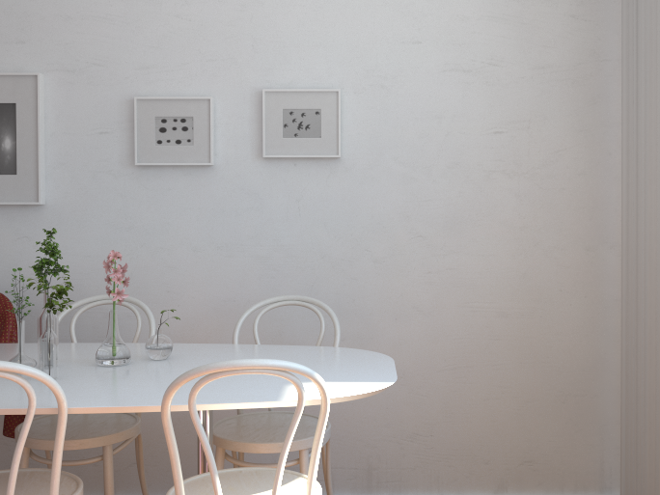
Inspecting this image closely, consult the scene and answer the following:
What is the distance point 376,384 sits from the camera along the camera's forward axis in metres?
2.34

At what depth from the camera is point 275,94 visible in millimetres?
3412

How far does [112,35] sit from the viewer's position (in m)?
3.47

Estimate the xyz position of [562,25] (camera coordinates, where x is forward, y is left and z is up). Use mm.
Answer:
(3395, -939, 898)

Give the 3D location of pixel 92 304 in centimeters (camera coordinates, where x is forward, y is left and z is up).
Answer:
(323, 88, -21)

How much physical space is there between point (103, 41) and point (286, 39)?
2.41ft

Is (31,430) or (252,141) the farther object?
(252,141)

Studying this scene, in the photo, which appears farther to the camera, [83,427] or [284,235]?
[284,235]

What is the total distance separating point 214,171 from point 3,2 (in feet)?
3.56

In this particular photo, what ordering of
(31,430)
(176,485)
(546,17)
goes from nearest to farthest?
(176,485), (31,430), (546,17)

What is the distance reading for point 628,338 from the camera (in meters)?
3.19

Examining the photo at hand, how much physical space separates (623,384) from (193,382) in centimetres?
174

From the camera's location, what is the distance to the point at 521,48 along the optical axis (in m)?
3.41

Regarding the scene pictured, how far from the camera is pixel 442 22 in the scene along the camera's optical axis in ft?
11.2

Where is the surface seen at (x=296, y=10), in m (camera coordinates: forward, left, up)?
(3.43, 0.13, 0.96)

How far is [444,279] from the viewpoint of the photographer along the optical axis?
3.47 m

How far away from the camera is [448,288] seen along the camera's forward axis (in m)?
3.48

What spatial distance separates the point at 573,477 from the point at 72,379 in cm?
210

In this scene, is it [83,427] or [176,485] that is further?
[83,427]

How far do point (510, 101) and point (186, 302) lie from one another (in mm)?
1549

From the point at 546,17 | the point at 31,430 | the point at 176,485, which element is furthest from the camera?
the point at 546,17

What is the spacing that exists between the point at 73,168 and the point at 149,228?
0.39m

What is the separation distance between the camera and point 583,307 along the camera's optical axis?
3.46 metres
